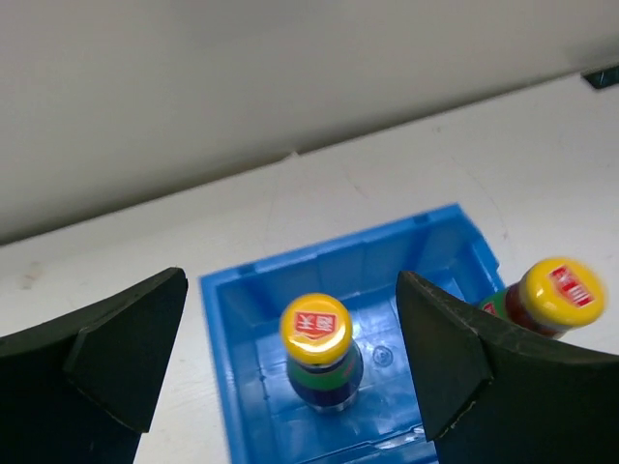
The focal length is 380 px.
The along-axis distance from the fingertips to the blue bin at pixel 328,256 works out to 0.088 metres.
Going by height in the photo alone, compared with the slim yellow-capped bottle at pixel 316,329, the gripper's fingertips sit higher.
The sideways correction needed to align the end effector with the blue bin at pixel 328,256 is 0.024 metres right.
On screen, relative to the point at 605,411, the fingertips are higher.
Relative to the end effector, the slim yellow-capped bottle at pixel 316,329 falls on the right.
